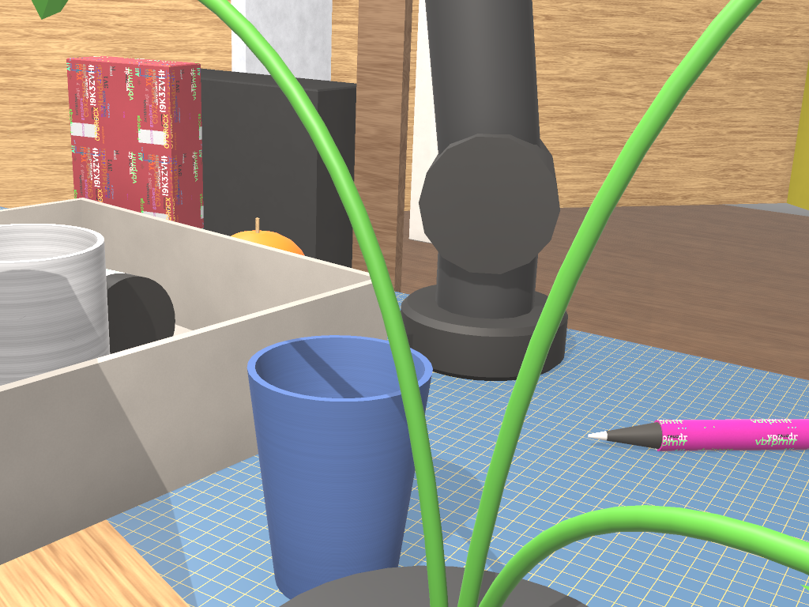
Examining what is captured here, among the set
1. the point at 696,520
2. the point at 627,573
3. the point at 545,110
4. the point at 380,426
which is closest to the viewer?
the point at 696,520

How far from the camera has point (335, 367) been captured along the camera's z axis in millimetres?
422

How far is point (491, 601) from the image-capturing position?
193 millimetres

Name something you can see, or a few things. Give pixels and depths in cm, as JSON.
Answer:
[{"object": "cup", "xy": [333, 455], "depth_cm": 36.3}]

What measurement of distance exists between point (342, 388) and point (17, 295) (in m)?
0.154

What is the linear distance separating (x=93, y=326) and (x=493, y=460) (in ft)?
1.071

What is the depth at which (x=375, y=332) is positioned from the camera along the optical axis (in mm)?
575

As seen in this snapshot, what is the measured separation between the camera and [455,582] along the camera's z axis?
0.256 m

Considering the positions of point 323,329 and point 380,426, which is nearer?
point 380,426

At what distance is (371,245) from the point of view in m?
0.204

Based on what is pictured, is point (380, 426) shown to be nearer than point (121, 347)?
Yes

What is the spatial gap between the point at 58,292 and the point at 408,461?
18.8 centimetres

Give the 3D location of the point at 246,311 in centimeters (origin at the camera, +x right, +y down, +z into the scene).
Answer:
(-10.2, 0.5, 65.1)

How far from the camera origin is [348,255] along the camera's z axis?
262.8 centimetres

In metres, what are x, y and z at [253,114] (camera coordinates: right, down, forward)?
(-0.375, -0.471, 2.497)

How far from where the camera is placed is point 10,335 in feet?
1.485

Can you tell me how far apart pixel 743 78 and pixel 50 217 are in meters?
4.230

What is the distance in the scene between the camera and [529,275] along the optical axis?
0.646 metres
